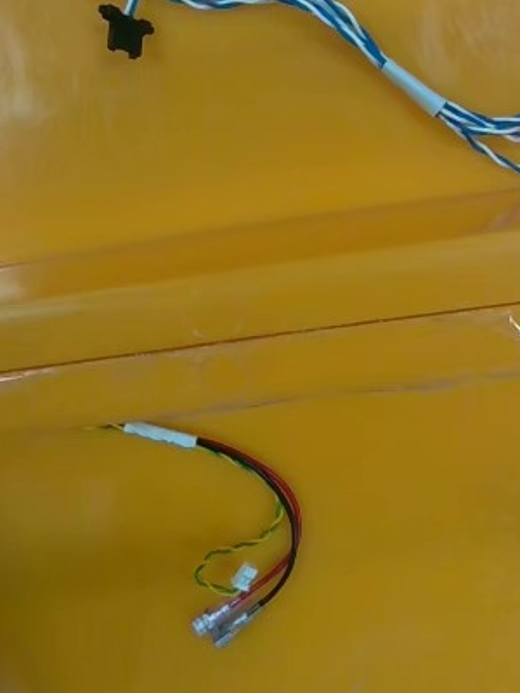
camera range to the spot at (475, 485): 22 centimetres
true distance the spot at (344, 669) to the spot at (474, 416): 11 centimetres
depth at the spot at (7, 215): 21 centimetres
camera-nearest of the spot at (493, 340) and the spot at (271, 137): the spot at (493, 340)
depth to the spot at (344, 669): 24 centimetres
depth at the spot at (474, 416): 22 centimetres
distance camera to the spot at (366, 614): 24 centimetres
